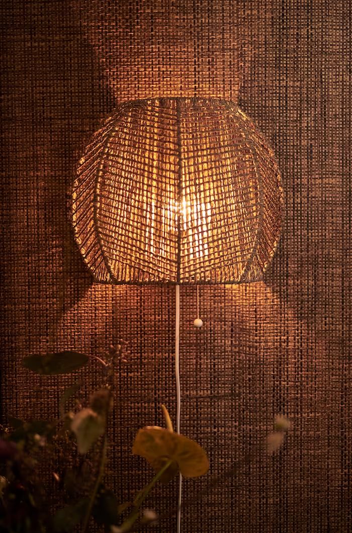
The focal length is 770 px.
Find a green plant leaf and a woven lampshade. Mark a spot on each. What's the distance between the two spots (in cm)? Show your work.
Green plant leaf: pixel (55, 362), depth ≈ 97.4 cm
Woven lampshade: pixel (177, 195), depth ≈ 105.6 cm
Offset in the image plane ≈ 26.9 cm
Depth offset = 105.6 − 97.4 = 8.2 cm
Straight-line distance = √(offset in the image plane² + depth offset²) = √(26.9² + 8.2²) = 28.1 cm
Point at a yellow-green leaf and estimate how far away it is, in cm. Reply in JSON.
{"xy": [171, 450], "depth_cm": 97.7}
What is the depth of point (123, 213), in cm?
107.9
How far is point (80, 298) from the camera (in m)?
1.312
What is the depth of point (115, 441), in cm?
131.4
